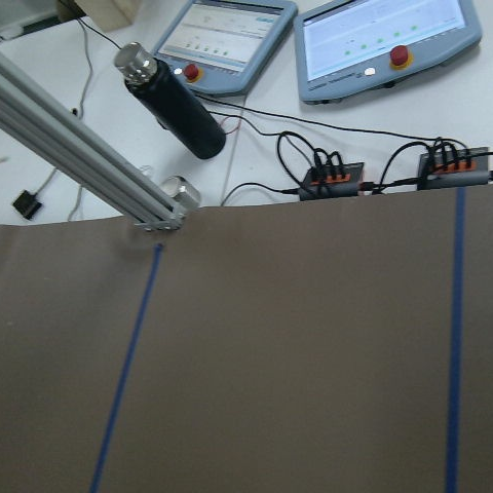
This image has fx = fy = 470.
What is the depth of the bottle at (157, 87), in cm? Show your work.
Real span ≈ 22.8 cm
Endpoints: (120, 49), (219, 151)
Span in the image = √((219 - 120)² + (151 - 49)²) = 142 px
Depth = focal length × real span / span in the image = 470 × 22.8 / 142 = 75.5 cm
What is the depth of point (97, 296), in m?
0.65
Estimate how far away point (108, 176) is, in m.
0.56
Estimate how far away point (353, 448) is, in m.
0.46
